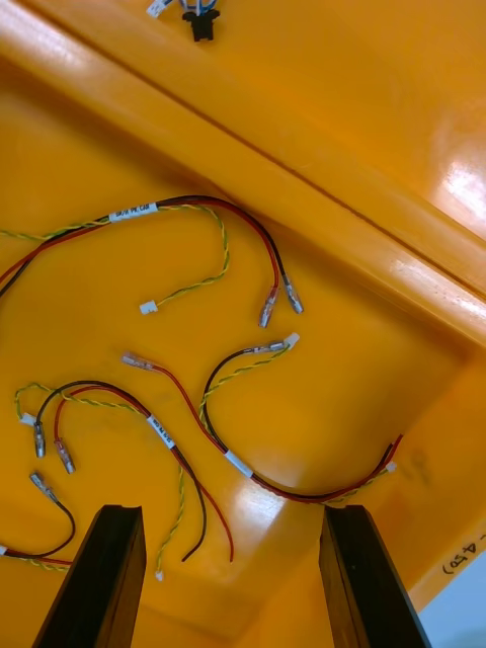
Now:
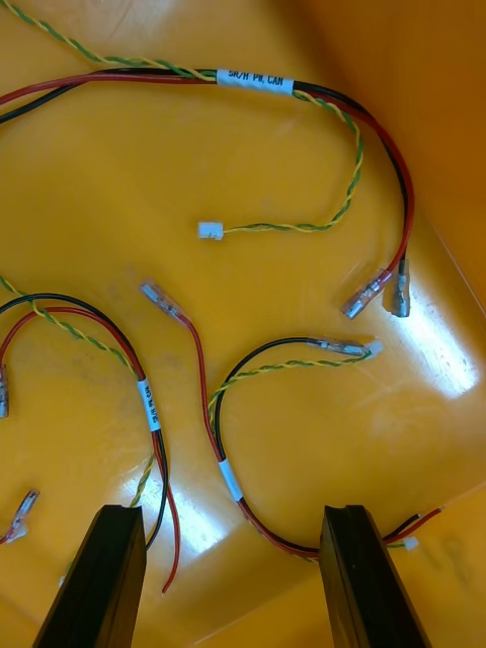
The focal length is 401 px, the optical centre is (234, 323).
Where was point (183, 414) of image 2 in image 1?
[187, 430]
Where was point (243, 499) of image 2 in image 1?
[254, 474]
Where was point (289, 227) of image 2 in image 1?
[197, 285]
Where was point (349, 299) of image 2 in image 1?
[259, 313]
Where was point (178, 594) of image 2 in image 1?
[244, 560]
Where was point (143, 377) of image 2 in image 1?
[149, 414]
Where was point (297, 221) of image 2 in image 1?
[201, 279]
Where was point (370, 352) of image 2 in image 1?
[289, 344]
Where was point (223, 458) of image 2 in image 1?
[226, 450]
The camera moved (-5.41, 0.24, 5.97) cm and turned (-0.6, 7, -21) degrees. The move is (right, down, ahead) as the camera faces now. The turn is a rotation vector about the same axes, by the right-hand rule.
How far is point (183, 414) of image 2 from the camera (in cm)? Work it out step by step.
Match in image 1: (187, 430)
Lens distortion: small
With the camera's turn undone = (187, 430) rotated by (0.6, -7, 21) degrees = (102, 395)
Parallax in x = 102 − 183 = -81 px
Pixels from centre = 102 − 234 = -132 px
Depth = (focal length × move right − pixels from centre × move ahead) ÷ parallax = (401 × (-5.41) − (-132) × 5.97) ÷ (-81) = (-2169.41 − (-788.04)) ÷ (-81) = -1381.37 ÷ (-81) = 17.1 cm
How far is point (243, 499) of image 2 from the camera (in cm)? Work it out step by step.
Match in image 1: (254, 474)
Lens distortion: small
With the camera's turn undone = (254, 474) rotated by (0.6, -7, 21) degrees = (151, 459)
Parallax in x = 151 − 243 = -92 px
Pixels from centre = 151 − 234 = -83 px
Depth = (focal length × move right − pixels from centre × move ahead) ÷ parallax = (401 × (-5.41) − (-83) × 5.97) ÷ (-92) = (-2169.41 − (-495.51)) ÷ (-92) = -1673.9 ÷ (-92) = 18.2 cm
